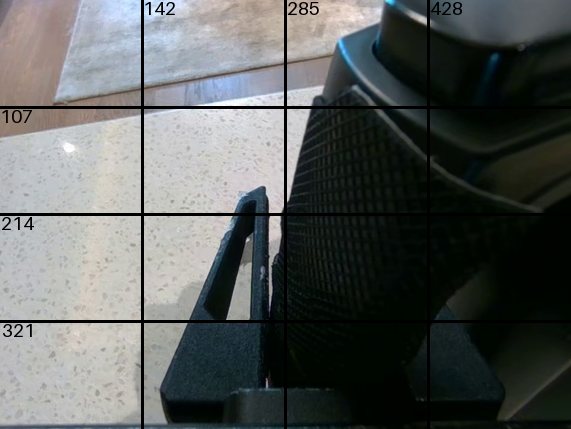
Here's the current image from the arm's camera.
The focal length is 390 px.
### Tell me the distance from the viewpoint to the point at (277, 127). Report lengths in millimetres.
312

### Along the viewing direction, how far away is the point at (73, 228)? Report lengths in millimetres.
276

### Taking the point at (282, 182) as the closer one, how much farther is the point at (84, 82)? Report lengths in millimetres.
1433

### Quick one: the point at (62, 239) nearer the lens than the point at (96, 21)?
Yes.

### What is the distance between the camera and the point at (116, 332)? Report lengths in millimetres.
235

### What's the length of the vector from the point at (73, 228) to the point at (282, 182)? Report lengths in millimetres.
158

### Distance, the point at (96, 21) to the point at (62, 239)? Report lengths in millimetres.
2135

